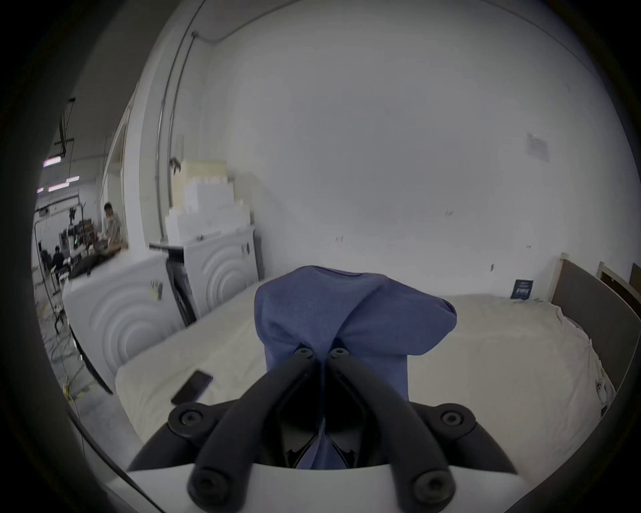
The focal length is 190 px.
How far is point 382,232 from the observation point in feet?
3.481

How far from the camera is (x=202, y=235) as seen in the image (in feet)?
3.037

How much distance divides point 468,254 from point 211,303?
151.0 cm

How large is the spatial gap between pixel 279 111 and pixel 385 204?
990 millimetres

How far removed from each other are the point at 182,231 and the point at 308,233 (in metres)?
0.772

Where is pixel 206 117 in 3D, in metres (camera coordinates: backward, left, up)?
(-1.319, 1.145, 1.395)

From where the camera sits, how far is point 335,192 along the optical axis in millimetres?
1104

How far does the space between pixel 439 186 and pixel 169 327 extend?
1579 millimetres

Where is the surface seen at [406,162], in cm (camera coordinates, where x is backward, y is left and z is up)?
(-89.1, -47.2, 52.0)

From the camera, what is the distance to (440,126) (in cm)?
74.3

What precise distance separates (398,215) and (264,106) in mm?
1249

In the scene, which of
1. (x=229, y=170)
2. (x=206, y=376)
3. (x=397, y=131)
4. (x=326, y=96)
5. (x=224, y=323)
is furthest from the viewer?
(x=229, y=170)

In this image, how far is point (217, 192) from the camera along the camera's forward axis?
989mm

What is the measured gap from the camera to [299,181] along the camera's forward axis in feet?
3.843

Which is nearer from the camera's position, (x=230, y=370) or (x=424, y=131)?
(x=230, y=370)

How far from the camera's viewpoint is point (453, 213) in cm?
86.5

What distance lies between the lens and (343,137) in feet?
3.214

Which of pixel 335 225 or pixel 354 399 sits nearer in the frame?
pixel 354 399

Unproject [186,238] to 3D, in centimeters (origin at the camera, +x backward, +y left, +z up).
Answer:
(-82.5, 70.5, 9.7)

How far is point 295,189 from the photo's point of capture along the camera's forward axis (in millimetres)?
1199

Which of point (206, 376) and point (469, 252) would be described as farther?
point (469, 252)

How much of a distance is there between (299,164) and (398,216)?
701 millimetres

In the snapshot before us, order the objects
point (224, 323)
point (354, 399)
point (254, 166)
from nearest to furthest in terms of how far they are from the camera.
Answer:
point (354, 399)
point (224, 323)
point (254, 166)
